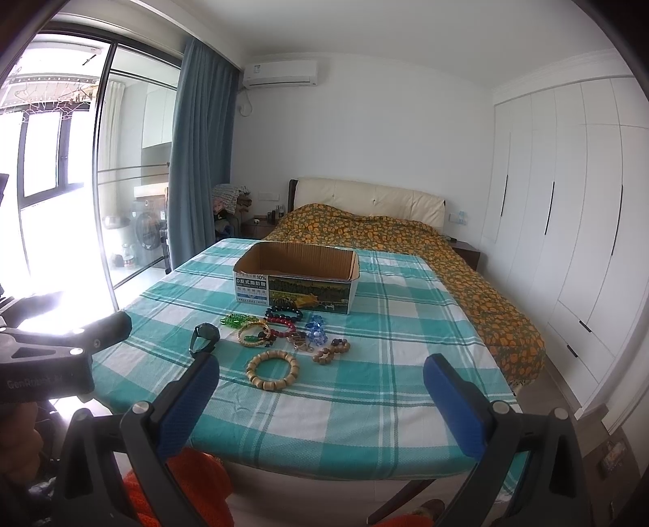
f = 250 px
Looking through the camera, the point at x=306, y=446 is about 0.9ft away.
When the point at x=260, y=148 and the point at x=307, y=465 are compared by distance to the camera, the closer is the point at x=307, y=465.
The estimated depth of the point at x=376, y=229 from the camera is 7.7ft.
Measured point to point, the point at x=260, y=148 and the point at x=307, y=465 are 9.8ft apart.
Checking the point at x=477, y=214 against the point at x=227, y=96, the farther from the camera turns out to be the point at x=477, y=214.
